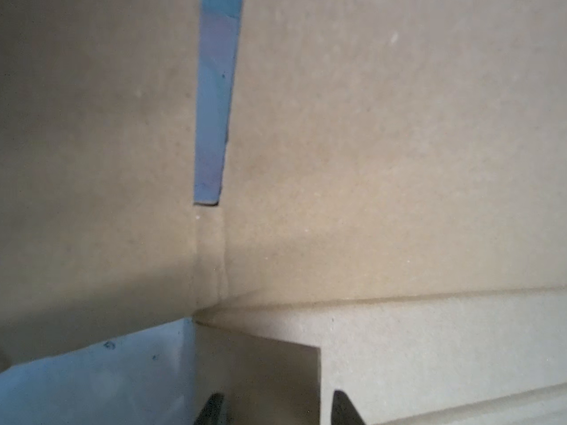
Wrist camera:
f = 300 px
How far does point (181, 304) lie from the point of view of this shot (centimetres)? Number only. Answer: 10.8
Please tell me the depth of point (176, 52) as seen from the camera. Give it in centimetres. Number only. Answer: 6.8
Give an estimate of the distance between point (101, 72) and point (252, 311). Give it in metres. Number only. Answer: 0.086
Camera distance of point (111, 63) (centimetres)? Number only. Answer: 6.7
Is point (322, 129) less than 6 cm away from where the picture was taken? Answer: No.
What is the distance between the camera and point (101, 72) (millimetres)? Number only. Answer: 67
